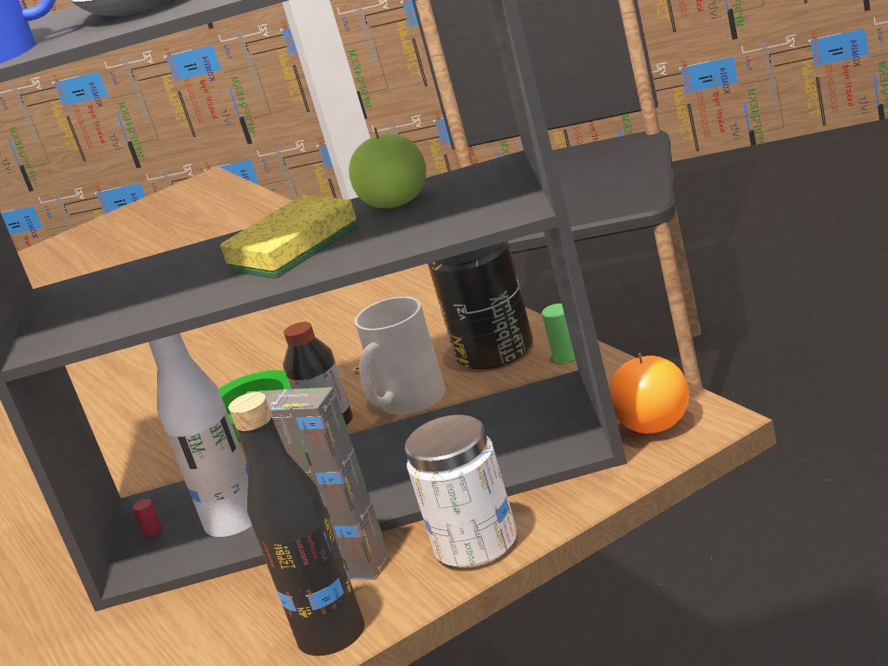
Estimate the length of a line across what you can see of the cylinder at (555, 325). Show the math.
Real size: about 6.3 cm
Edges: (550, 305), (564, 362)
Size in the image = sqrt((564 - 550)^2 + (362 - 305)^2) = 59 px
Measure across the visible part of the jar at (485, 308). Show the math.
Real size: about 8.7 cm
Edges: (444, 320), (522, 298)
Size in the image = sqrt((522 - 444)^2 + (320 - 298)^2) = 81 px
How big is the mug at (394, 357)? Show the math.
Real size: about 12.5 cm
Edges: (378, 302), (411, 412)
Size in the image = sqrt((411 - 378)^2 + (412 - 302)^2) = 115 px
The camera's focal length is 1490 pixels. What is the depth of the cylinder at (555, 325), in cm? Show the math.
Depth = focal length * real size / size in the image = 1490 * 6.3 / 59 = 159.1 cm
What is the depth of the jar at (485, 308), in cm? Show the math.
Depth = focal length * real size / size in the image = 1490 * 8.7 / 81 = 160.0 cm
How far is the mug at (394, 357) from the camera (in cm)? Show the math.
Depth = focal length * real size / size in the image = 1490 * 12.5 / 115 = 162.0 cm
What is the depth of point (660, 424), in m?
1.385
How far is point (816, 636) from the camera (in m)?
2.214
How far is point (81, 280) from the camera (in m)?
1.429
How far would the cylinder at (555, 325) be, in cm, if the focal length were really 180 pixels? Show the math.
Depth = focal length * real size / size in the image = 180 * 6.3 / 59 = 19.2 cm
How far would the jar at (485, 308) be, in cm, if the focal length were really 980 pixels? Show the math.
Depth = focal length * real size / size in the image = 980 * 8.7 / 81 = 105.3 cm
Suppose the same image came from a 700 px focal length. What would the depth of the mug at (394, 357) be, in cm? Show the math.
Depth = focal length * real size / size in the image = 700 * 12.5 / 115 = 76.1 cm
